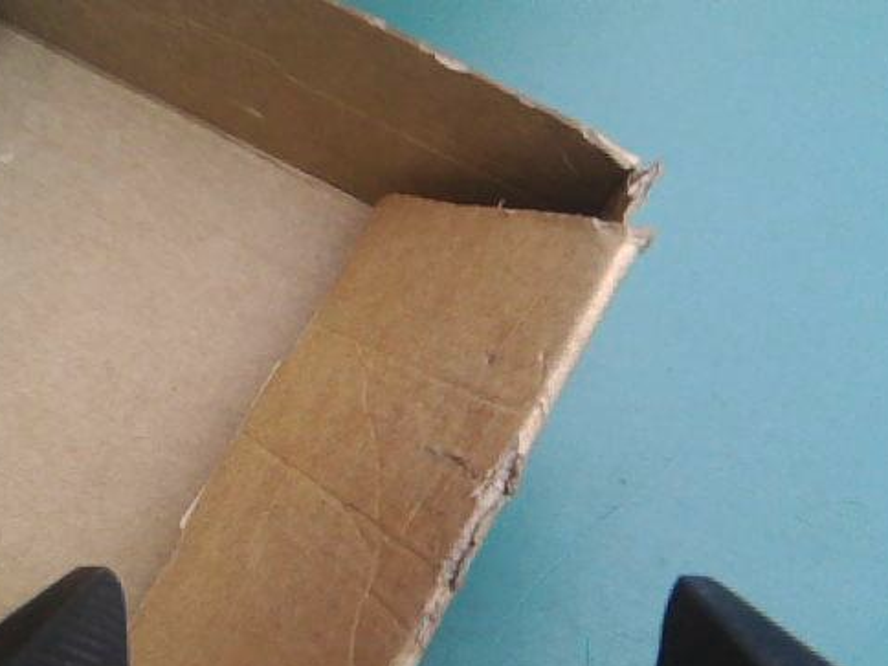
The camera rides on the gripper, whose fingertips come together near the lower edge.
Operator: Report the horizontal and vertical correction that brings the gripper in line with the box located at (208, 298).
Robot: 5.8cm left, then 0.0cm up
